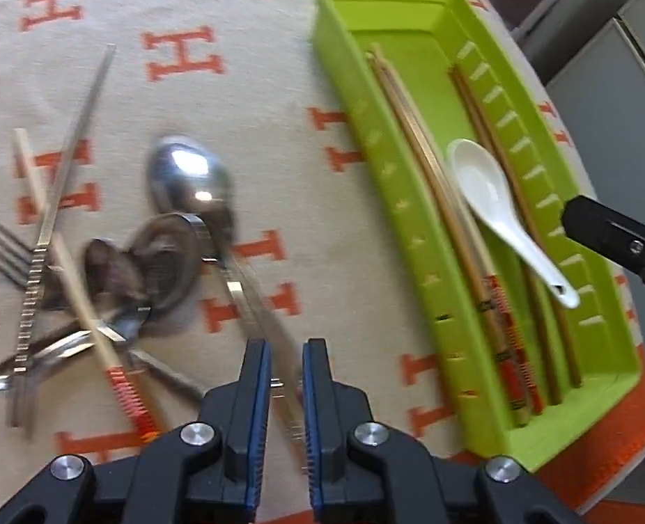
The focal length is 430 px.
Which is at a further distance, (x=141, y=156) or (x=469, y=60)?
(x=469, y=60)

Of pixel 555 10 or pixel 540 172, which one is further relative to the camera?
pixel 555 10

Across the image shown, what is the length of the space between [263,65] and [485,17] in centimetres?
22.9

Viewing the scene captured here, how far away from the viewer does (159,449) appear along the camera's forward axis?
7.4cm

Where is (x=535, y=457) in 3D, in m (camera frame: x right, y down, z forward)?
(0.104, 0.096, 0.174)

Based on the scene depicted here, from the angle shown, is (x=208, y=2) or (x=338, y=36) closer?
(x=338, y=36)

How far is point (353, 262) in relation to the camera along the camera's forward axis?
225 millimetres

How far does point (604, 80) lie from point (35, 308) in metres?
0.759

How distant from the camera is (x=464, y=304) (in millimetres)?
182

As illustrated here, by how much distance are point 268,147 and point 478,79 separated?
0.161 meters

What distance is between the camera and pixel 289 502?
18.2 cm

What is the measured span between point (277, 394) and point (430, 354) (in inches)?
3.31

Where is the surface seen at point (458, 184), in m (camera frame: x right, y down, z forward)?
(0.082, -0.045, 0.245)

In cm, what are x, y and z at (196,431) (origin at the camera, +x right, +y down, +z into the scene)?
(-2.5, 3.5, 8.0)

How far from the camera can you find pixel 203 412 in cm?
9.1

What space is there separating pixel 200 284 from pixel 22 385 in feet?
0.342

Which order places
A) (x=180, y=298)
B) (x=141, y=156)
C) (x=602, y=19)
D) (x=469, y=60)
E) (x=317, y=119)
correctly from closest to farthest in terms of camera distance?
(x=180, y=298), (x=141, y=156), (x=317, y=119), (x=469, y=60), (x=602, y=19)

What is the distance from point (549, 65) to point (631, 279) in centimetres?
41.8

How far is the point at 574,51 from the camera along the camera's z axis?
61.5 centimetres

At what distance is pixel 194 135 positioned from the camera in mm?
221

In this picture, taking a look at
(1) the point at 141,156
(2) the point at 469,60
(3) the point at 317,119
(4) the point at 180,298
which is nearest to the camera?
(4) the point at 180,298

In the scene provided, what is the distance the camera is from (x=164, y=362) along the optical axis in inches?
7.34

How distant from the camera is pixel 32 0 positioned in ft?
0.711
